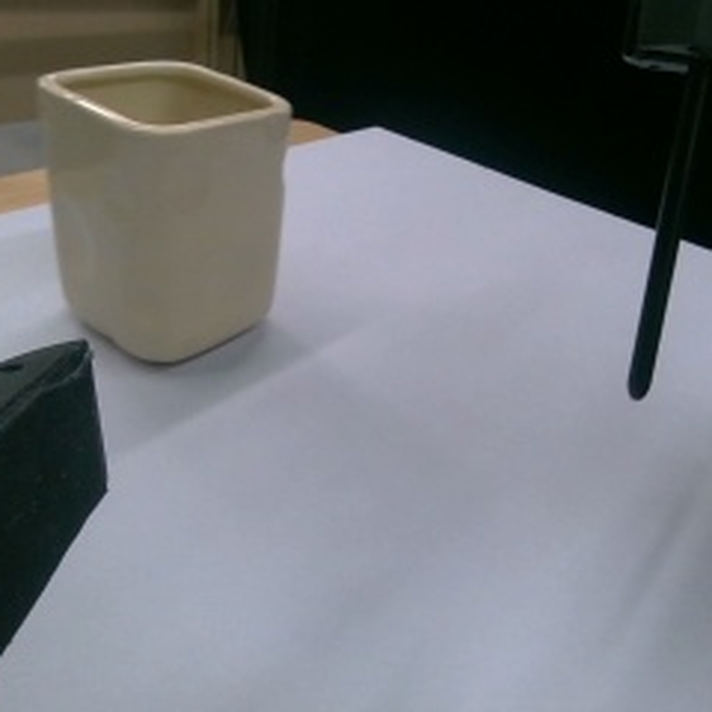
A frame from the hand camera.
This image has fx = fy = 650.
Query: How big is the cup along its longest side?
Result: About 136 mm
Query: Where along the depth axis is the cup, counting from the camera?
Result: About 223 mm
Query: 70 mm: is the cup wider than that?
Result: Yep
